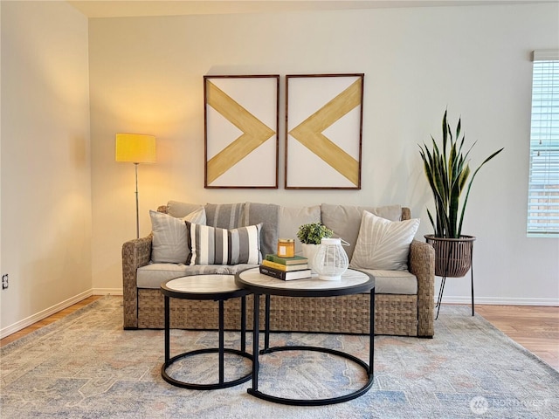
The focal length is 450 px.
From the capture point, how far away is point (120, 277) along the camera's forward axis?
4.17 m

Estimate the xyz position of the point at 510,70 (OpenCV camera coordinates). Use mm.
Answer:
(1945, -1173, 3795)

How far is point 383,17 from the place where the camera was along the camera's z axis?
386 cm

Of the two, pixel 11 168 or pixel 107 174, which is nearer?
pixel 11 168

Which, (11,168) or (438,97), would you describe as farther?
(438,97)

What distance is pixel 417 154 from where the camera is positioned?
3891mm

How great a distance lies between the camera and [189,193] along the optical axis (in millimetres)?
4082

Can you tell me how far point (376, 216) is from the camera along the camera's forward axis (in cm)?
341

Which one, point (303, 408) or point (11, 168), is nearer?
point (303, 408)

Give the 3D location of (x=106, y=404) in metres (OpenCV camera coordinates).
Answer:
(-0.78, 0.88, 2.03)

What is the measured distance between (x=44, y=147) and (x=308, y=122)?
2.12m

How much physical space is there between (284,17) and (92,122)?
6.48ft

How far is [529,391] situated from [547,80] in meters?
2.75

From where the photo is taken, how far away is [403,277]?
9.82 ft

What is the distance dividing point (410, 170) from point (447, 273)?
0.97m

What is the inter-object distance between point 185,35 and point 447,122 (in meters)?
2.42

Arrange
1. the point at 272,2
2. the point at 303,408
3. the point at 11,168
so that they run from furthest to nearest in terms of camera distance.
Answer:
the point at 272,2
the point at 11,168
the point at 303,408

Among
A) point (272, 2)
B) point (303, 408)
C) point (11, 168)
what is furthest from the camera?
point (272, 2)

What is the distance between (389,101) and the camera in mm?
3891

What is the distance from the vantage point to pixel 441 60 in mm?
3842

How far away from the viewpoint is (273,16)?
12.9 feet

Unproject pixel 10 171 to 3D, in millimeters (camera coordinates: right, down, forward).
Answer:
(-1824, -258, 3061)

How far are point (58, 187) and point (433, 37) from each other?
335 centimetres
